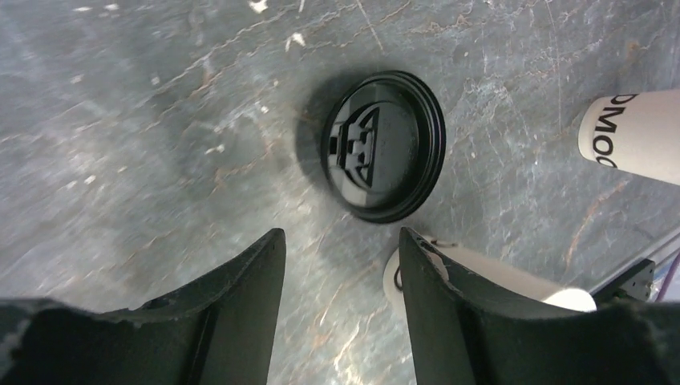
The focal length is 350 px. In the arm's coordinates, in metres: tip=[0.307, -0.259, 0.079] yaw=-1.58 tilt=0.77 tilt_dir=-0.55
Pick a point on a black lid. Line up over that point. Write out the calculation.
Black lid: pixel (383, 138)
Spot straight below the gripper: (291, 199)
Offset right in the picture ≈ 0.061 m
Offset up in the picture ≈ 0.035 m
Picture right, in the arm's axes = (cos(yaw), sin(yaw)) = (cos(-1.58), sin(-1.58)) = (-0.009, -1.000)
Picture up, in the arm's axes = (-sin(yaw), cos(yaw)) = (1.000, -0.009)
Move = offset right × picture right + offset up × picture up = 0.061 × (-0.009, -1.000) + 0.035 × (1.000, -0.009) = (0.034, -0.061) m
New position = tip + move = (0.307, -0.259) + (0.034, -0.061) = (0.341, -0.320) m
Length of the move = √(0.034² + (-0.061)²) = 0.070 m
Lined up before moving (within 0.02 m)? 0.070 ≥ 0.02, so no
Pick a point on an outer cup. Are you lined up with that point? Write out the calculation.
Outer cup: pixel (629, 131)
Spot straight below the gripper: (291, 199)
Offset right in the picture ≈ 0.278 m
Offset up in the picture ≈ 0.033 m
Picture right, in the arm's axes = (cos(yaw), sin(yaw)) = (cos(-1.58), sin(-1.58)) = (-0.009, -1.000)
Picture up, in the arm's axes = (-sin(yaw), cos(yaw)) = (1.000, -0.009)
Move = offset right × picture right + offset up × picture up = 0.278 × (-0.009, -1.000) + 0.033 × (1.000, -0.009) = (0.030, -0.278) m
New position = tip + move = (0.307, -0.259) + (0.030, -0.278) = (0.337, -0.537) m
Length of the move = √(0.030² + (-0.278)²) = 0.280 m
Lined up (within 0.02 m)? 0.280 ≥ 0.02, so no
